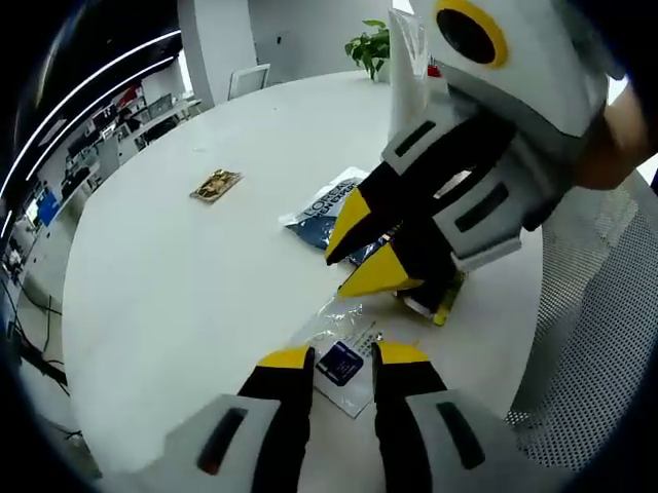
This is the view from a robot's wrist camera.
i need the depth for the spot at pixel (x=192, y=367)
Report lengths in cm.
11.5 cm
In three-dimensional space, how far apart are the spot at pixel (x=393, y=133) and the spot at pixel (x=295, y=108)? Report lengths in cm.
39.5 cm
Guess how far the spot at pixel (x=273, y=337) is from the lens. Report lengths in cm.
13.2 cm
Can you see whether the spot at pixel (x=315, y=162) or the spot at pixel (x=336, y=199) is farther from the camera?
the spot at pixel (x=315, y=162)
